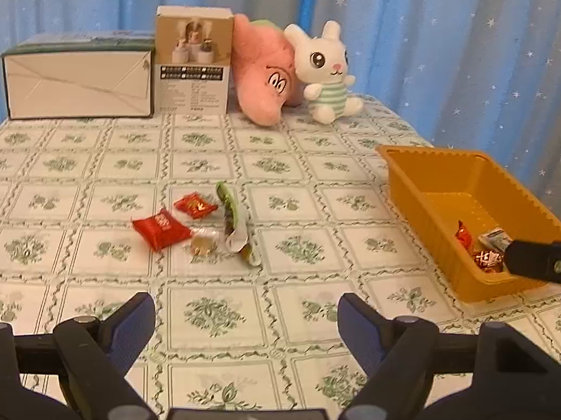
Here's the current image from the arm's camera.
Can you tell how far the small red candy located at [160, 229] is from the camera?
40 centimetres.
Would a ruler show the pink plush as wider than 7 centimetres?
Yes.
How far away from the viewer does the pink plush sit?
69 centimetres.
